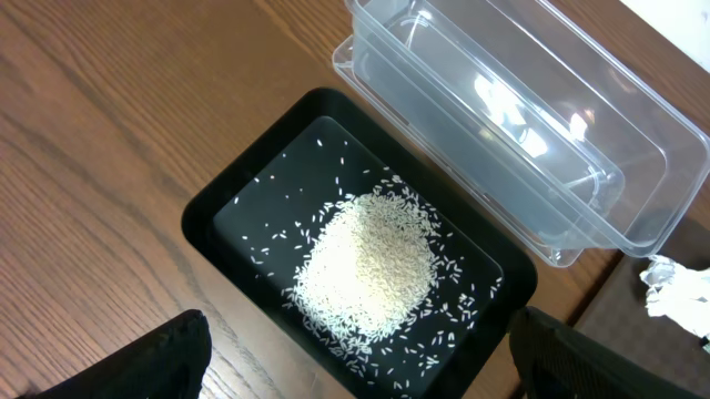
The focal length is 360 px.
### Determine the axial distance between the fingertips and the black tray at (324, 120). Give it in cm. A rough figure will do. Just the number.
29

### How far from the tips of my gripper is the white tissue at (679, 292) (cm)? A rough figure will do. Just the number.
40

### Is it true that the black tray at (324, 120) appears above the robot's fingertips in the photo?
yes

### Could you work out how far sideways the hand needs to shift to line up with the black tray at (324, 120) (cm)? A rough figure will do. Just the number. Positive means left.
+3

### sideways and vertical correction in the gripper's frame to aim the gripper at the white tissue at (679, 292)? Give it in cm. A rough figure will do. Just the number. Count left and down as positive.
[-31, +16]

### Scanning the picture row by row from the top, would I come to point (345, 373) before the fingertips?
no

